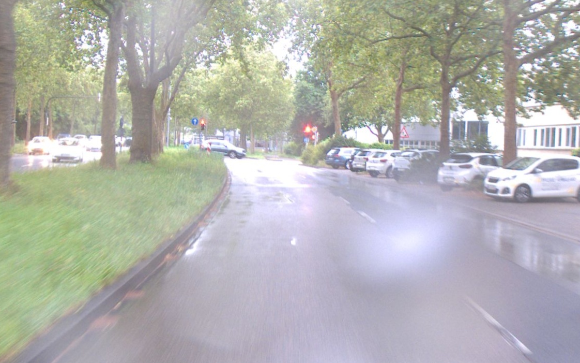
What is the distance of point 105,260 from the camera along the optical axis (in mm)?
8826

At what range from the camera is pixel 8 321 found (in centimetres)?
669

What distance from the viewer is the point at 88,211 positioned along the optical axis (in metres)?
11.8

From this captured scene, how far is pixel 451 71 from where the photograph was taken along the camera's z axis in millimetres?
43480

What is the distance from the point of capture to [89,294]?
7469 millimetres

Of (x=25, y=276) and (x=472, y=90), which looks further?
(x=472, y=90)

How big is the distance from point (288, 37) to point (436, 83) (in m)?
15.4

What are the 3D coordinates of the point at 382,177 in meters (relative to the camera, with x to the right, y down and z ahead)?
(4.30, -0.19, 38.48)

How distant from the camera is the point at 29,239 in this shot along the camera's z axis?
9.19 m

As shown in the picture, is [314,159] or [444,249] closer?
[444,249]

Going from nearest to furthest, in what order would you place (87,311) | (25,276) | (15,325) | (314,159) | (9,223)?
(15,325) < (87,311) < (25,276) < (9,223) < (314,159)

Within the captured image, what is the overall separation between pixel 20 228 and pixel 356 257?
4397mm

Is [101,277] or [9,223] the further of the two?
[9,223]

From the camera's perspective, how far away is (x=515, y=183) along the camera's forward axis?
84.7 ft

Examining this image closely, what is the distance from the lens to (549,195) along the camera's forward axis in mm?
26803

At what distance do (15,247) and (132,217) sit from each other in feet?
11.6

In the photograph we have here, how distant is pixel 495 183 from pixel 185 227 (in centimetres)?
1505

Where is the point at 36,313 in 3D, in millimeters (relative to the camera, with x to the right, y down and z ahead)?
(-1879, 929, 6351)

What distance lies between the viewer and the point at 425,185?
103 ft

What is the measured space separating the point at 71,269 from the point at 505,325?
159 inches

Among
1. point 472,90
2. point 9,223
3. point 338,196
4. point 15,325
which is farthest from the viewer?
point 472,90

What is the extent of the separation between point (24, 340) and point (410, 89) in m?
49.3

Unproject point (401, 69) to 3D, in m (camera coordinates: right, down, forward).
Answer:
(6.51, -6.21, 48.32)
